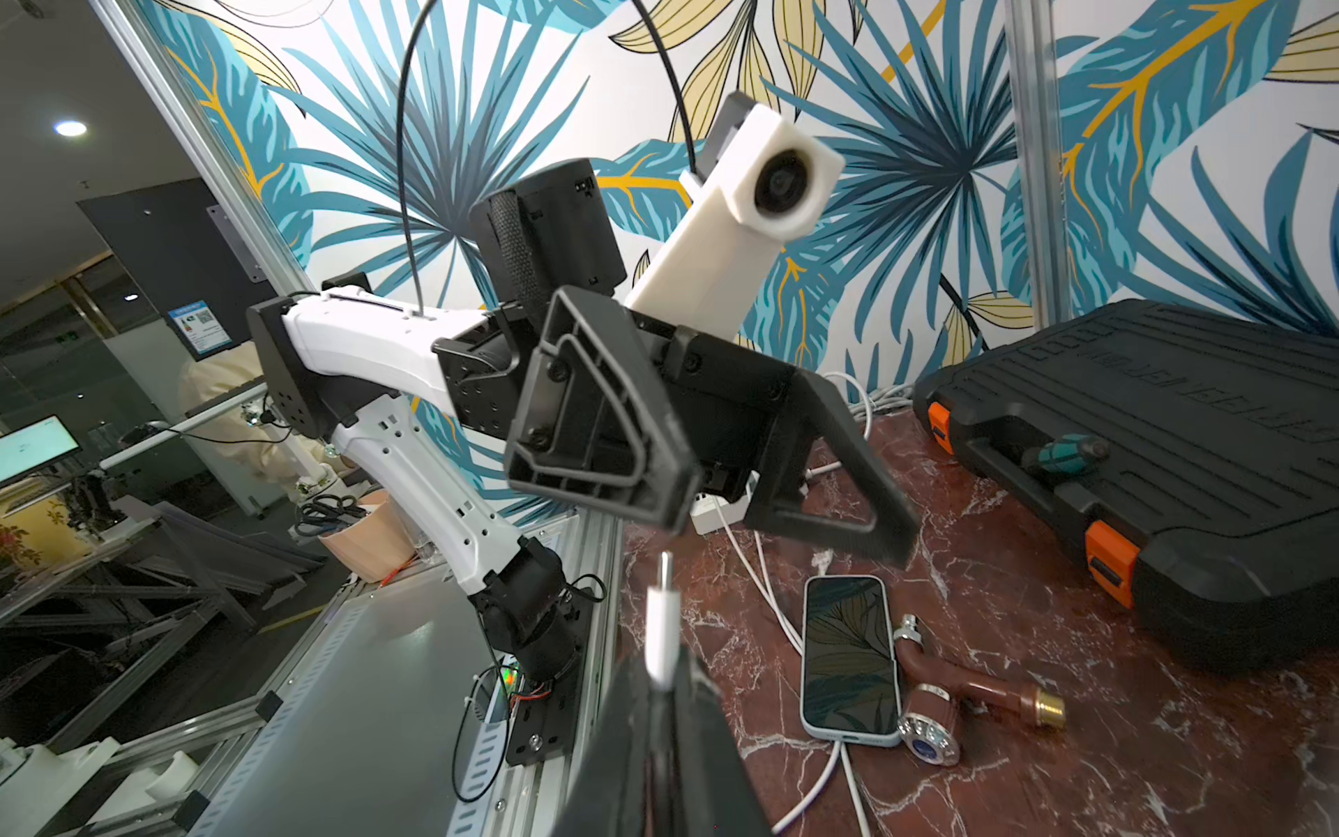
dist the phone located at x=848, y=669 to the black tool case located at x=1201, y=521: 25.7 cm
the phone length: 14.5 cm
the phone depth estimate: 39.3 cm
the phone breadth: 7.5 cm
